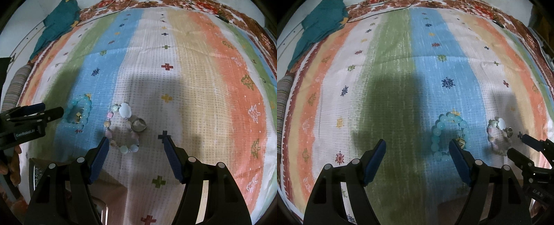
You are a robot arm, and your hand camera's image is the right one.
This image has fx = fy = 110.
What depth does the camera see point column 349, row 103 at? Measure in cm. 15.4cm
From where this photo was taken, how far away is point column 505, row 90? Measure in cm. 16.4cm
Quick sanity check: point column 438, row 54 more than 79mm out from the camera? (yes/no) Yes
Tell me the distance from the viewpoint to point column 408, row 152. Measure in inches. 5.3in
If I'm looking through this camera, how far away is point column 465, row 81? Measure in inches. 6.7in
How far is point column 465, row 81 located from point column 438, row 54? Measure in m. 0.080m
